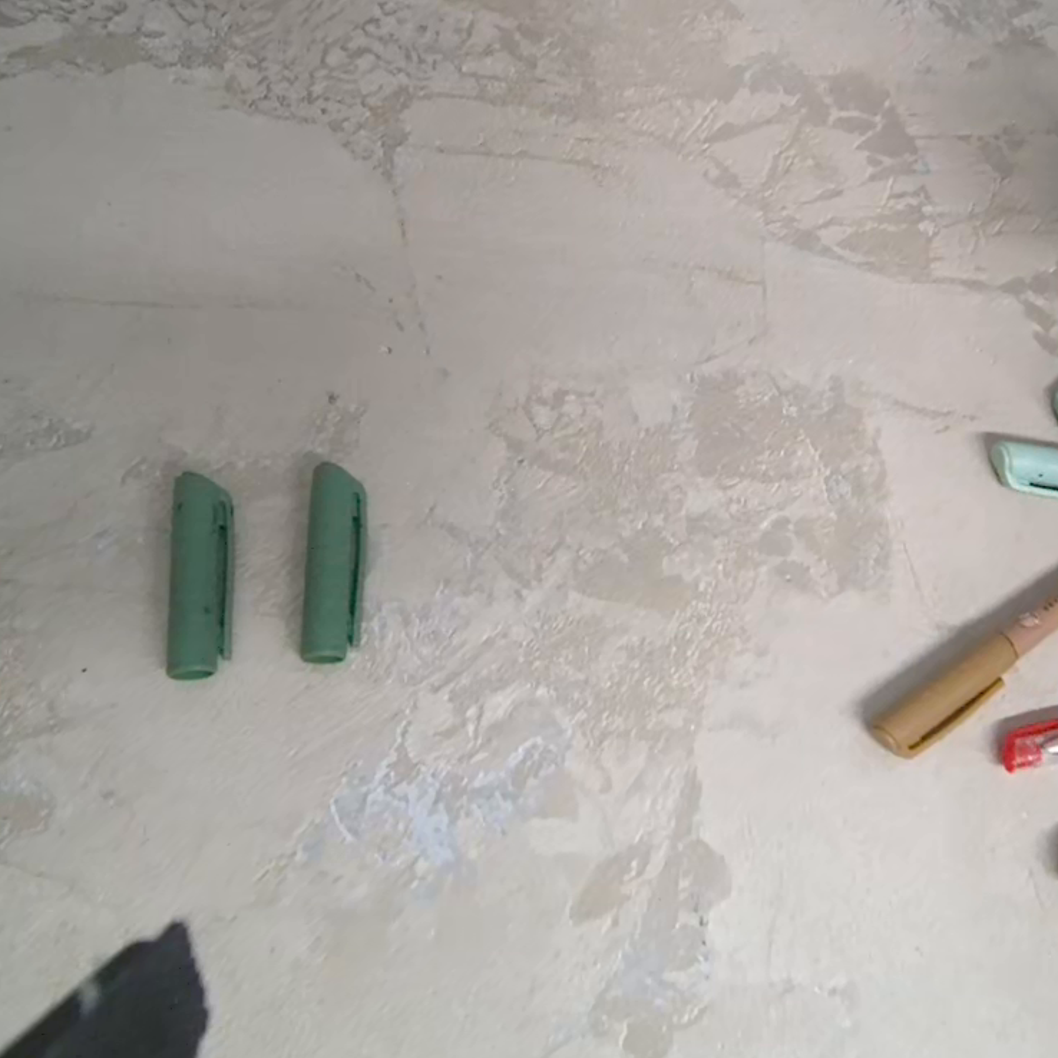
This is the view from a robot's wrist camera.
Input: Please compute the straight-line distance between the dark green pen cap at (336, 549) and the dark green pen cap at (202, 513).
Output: It comes to 4.0 centimetres.
